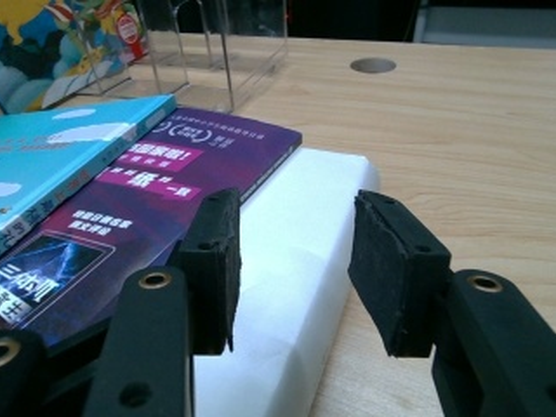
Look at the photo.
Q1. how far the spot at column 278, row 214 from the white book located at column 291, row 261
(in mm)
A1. ~30 millimetres

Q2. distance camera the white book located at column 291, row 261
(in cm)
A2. The white book located at column 291, row 261 sits about 15.5 centimetres away.

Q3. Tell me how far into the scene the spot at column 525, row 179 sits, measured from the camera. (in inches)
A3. I'd estimate 9.8 inches.

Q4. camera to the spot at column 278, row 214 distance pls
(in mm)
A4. It's 177 millimetres away.

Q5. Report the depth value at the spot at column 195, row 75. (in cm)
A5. Roughly 42.9 centimetres from the viewpoint.

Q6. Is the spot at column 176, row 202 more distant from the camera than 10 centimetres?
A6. yep

